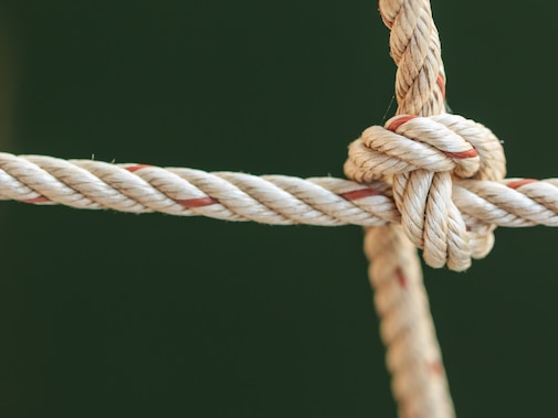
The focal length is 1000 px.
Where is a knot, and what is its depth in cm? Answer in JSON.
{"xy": [431, 179], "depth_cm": 26.2}
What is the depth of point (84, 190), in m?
0.26
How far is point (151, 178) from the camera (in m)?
0.27
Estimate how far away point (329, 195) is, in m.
0.27
